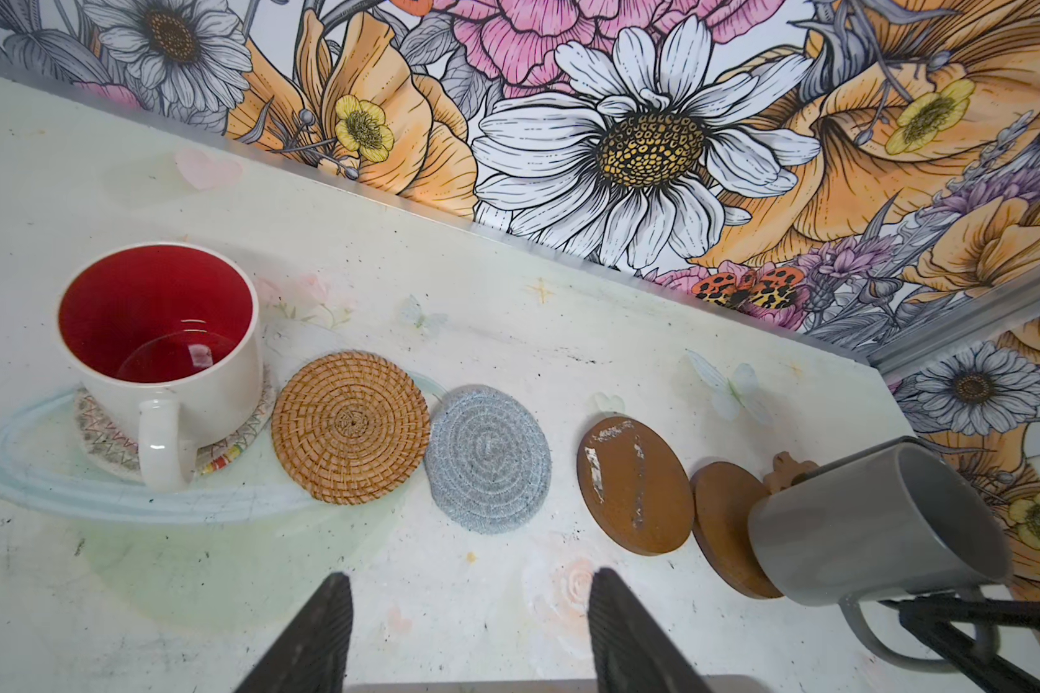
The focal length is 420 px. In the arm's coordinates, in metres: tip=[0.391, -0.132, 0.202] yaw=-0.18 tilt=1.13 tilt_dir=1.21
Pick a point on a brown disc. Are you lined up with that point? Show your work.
Brown disc: pixel (635, 484)
Where the gripper would land if it went straight down: (353, 656)
Error right in the picture ≈ 0.211 m
Error up in the picture ≈ 0.113 m
Picture right, in the arm's axes = (cos(yaw), sin(yaw)) = (cos(-0.18), sin(-0.18)) = (0.984, -0.179)
Picture up, in the arm's axes = (-sin(yaw), cos(yaw)) = (0.179, 0.984)
Move = error right × picture right + error up × picture up = 0.211 × (0.984, -0.179) + 0.113 × (0.179, 0.984) = (0.228, 0.073) m
New position = tip + move = (0.391, -0.132) + (0.228, 0.073) = (0.619, -0.059) m
Distance to move = √(0.228² + 0.073²) = 0.239 m
Lined up (within 0.02 m)? 0.239 ≥ 0.02, so no
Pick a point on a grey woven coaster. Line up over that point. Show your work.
Grey woven coaster: pixel (490, 451)
Where the gripper would land if it went straight down: (353, 656)
Error right in the picture ≈ 0.083 m
Error up in the picture ≈ 0.124 m
Picture right, in the arm's axes = (cos(yaw), sin(yaw)) = (cos(-0.18), sin(-0.18)) = (0.984, -0.179)
Picture up, in the arm's axes = (-sin(yaw), cos(yaw)) = (0.179, 0.984)
Move = error right × picture right + error up × picture up = 0.083 × (0.984, -0.179) + 0.124 × (0.179, 0.984) = (0.104, 0.107) m
New position = tip + move = (0.391, -0.132) + (0.104, 0.107) = (0.495, -0.025) m
Distance to move = √(0.104² + 0.107²) = 0.149 m
Lined up before the move (within 0.02 m)? 0.149 ≥ 0.02, so no
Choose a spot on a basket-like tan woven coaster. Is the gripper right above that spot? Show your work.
Basket-like tan woven coaster: pixel (349, 425)
Where the gripper would land if it went straight down: (353, 656)
Error right in the picture ≈ -0.024 m
Error up in the picture ≈ 0.128 m
Picture right, in the arm's axes = (cos(yaw), sin(yaw)) = (cos(-0.18), sin(-0.18)) = (0.984, -0.179)
Picture up, in the arm's axes = (-sin(yaw), cos(yaw)) = (0.179, 0.984)
Move = error right × picture right + error up × picture up = -0.024 × (0.984, -0.179) + 0.128 × (0.179, 0.984) = (-0.001, 0.130) m
New position = tip + move = (0.391, -0.132) + (-0.001, 0.130) = (0.390, -0.002) m
Distance to move = √((-0.001)² + 0.130²) = 0.130 m
Lined up (within 0.02 m)? 0.130 ≥ 0.02, so no
